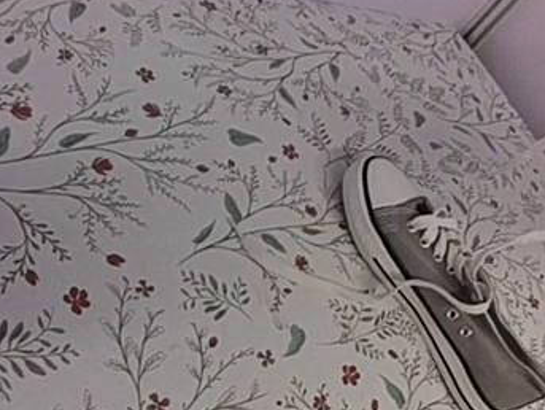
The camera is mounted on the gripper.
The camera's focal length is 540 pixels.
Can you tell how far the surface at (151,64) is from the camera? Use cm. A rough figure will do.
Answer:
45 centimetres
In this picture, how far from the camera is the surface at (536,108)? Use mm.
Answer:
806 millimetres
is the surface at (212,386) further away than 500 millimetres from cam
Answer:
no
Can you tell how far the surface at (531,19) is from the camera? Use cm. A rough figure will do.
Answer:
79 centimetres
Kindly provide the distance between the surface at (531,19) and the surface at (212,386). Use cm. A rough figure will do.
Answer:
78 centimetres
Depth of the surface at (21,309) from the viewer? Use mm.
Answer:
292 millimetres
